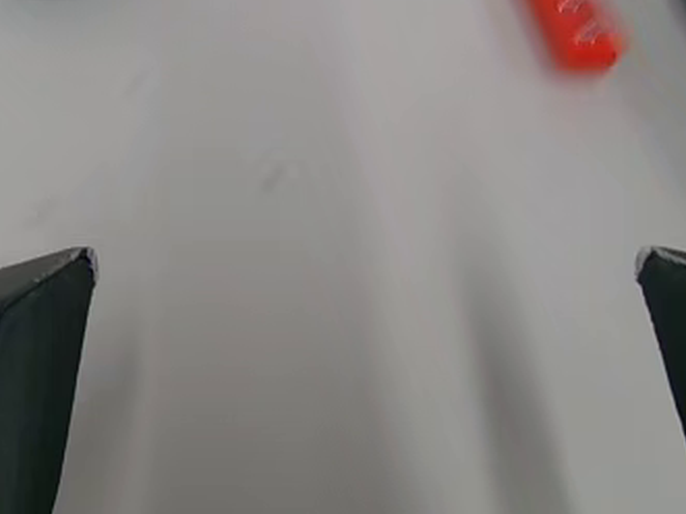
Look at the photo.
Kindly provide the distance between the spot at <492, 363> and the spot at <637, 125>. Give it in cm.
Estimated: 8.4 centimeters.
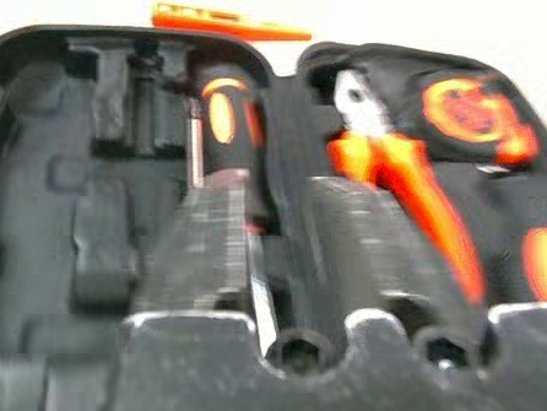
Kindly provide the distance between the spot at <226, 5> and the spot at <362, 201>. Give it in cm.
Estimated: 26.5 centimeters.
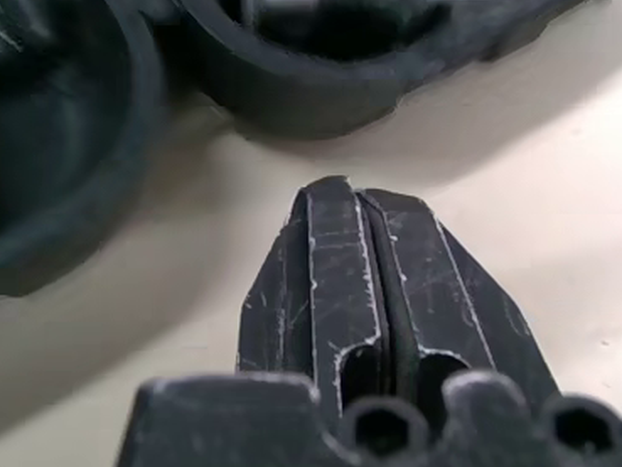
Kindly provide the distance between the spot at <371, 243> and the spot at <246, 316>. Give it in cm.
Estimated: 1.7 centimeters.
